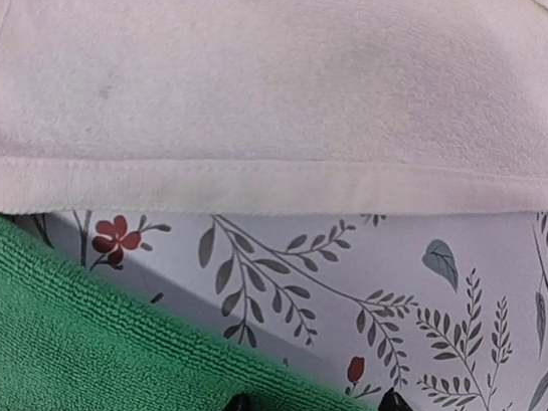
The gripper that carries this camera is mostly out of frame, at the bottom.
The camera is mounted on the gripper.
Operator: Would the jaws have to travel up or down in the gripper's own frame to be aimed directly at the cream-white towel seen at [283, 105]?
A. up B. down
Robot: A. up
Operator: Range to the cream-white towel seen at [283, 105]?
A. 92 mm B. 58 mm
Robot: A. 92 mm
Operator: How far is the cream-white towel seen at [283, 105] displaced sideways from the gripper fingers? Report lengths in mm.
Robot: left: 9 mm
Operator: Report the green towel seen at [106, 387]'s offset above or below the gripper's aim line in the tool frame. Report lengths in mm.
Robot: up: 16 mm
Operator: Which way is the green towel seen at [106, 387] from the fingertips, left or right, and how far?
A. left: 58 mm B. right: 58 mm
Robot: A. left: 58 mm
